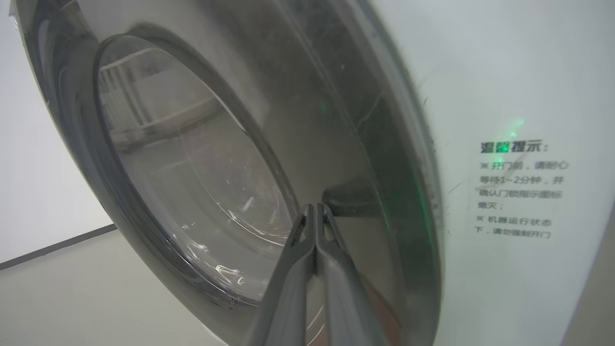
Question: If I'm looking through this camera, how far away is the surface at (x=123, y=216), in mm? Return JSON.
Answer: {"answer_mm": 323}

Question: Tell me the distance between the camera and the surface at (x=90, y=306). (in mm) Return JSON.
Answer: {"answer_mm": 760}

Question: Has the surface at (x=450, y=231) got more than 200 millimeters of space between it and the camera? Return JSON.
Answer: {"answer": false}

